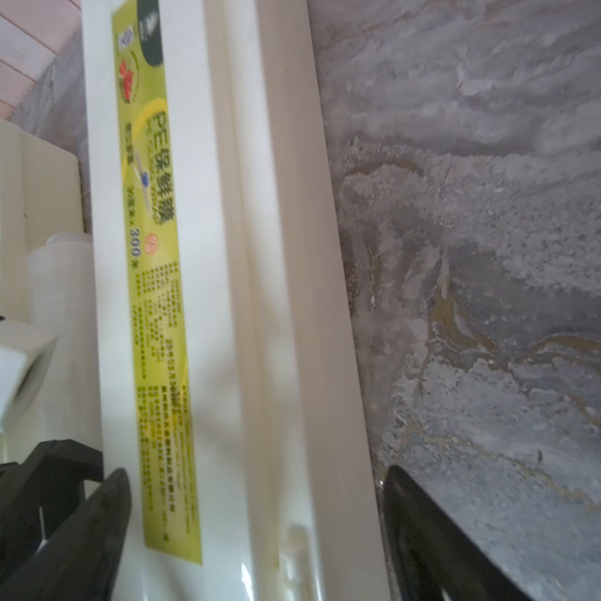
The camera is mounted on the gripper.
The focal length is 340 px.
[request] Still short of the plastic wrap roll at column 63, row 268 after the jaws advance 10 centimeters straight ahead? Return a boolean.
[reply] true
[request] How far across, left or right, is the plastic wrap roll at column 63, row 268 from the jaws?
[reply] left 5.5 inches
